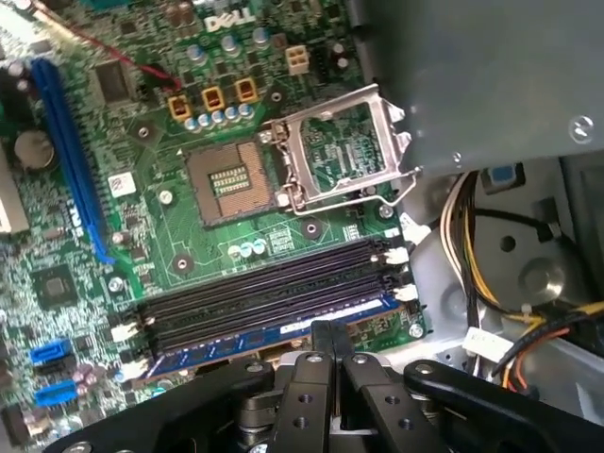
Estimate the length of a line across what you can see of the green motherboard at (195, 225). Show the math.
True size: about 20.8 cm
Edge pixels: (8, 225), (398, 225)
Size in the image = 398 - 8 = 390 px
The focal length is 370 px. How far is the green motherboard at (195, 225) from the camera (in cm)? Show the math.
Depth = focal length * true size / size in the image = 370 * 20.8 / 390 = 19.7 cm
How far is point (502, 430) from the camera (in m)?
0.086
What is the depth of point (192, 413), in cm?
8.9
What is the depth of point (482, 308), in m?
0.228
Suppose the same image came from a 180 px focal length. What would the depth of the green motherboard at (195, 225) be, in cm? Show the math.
Depth = focal length * true size / size in the image = 180 * 20.8 / 390 = 9.6 cm
